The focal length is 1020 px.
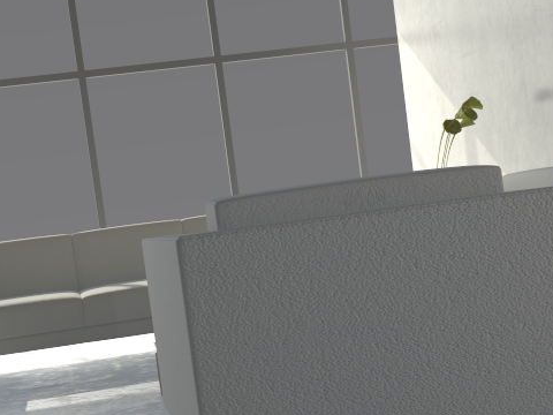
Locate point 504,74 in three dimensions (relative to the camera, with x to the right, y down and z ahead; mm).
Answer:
(1098, -637, 5098)

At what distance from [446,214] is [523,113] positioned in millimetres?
3156

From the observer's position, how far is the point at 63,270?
16.7 ft

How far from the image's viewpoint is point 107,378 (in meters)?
4.38

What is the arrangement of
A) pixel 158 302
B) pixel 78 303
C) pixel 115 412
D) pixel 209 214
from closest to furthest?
pixel 209 214 < pixel 158 302 < pixel 115 412 < pixel 78 303

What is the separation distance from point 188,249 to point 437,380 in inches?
20.9

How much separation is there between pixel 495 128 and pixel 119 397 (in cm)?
248

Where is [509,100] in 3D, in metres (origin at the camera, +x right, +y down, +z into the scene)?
(1.12, -0.51, 5.07)

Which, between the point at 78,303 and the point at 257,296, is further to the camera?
the point at 78,303

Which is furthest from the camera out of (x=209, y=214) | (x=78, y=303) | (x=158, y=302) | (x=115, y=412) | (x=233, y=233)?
(x=78, y=303)

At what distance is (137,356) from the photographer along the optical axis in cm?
503

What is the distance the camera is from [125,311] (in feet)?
15.0

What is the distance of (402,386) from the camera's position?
190 cm

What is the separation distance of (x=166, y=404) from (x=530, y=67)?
295 cm

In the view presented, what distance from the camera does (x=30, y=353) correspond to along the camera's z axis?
19.2ft

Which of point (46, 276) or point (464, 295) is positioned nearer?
point (464, 295)

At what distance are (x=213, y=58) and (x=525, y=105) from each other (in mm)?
2920

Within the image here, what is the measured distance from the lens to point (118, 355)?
5.19 meters

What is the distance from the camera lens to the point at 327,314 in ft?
6.17

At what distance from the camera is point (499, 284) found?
6.40 feet

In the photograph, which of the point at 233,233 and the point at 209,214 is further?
the point at 209,214

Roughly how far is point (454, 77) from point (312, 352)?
4.04m

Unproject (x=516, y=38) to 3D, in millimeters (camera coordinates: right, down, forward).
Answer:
(1117, -780, 4932)
